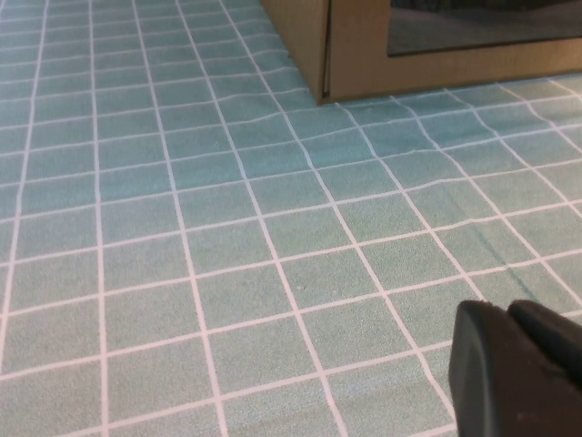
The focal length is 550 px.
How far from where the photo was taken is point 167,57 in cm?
50.0

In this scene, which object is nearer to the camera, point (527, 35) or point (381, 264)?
point (381, 264)

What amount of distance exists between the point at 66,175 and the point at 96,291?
11.2 centimetres

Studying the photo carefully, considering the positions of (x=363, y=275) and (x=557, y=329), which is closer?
(x=557, y=329)

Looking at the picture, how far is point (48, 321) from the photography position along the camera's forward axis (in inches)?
10.81

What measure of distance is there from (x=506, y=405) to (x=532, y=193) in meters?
0.308

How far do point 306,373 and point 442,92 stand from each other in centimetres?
28.8

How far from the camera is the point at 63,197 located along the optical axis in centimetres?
34.9

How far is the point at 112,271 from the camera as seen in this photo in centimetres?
30.0

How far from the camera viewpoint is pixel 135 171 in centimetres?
36.9

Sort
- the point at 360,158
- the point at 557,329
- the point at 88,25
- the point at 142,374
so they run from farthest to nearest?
1. the point at 88,25
2. the point at 360,158
3. the point at 142,374
4. the point at 557,329

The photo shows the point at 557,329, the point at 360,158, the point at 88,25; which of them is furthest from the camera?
the point at 88,25

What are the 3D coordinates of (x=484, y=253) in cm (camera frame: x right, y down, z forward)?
(11.2, 1.6, 31.2)

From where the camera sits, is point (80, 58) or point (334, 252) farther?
point (80, 58)

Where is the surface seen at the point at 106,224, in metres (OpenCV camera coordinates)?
(-0.106, -0.001, 0.329)

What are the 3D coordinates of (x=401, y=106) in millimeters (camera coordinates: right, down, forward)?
(91, -93, 433)

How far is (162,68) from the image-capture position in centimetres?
48.4

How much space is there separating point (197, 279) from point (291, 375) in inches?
3.04

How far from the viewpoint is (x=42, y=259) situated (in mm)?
307

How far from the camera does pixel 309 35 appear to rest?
43.1cm

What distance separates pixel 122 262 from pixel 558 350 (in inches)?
9.92

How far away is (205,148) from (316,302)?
0.159 meters

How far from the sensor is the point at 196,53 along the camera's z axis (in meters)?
0.507
